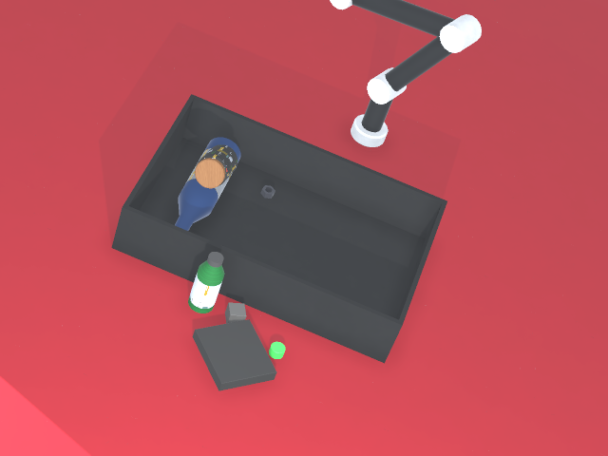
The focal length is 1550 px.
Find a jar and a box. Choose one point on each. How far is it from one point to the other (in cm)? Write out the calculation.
Jar: at (216, 166), depth ≈ 314.0 cm
Box: at (234, 354), depth ≈ 300.2 cm
Offset across the image ≈ 37.2 cm
Depth offset = 314.0 − 300.2 = 13.8 cm
Distance = √(offset across the image² + depth offset²) = √(37.2² + 13.8²) = 39.7 cm
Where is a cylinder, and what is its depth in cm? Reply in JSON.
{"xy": [276, 351], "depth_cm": 304.3}
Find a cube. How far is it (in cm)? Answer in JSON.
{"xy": [235, 313], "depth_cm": 306.6}
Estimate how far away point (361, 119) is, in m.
3.582
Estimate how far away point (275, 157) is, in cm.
338.3
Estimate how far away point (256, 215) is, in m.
3.318
